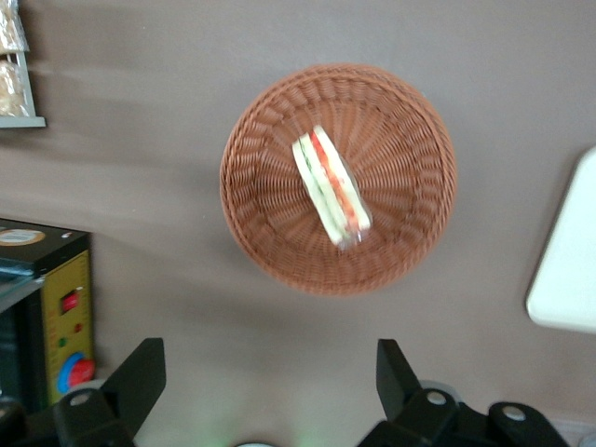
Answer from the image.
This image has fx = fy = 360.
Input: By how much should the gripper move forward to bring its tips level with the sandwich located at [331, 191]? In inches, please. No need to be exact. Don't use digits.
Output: ten inches
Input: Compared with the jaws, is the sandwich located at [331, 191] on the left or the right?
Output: right
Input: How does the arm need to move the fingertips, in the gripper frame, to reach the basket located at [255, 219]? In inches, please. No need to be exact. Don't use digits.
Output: left by two inches, then up by zero inches, then forward by fourteen inches
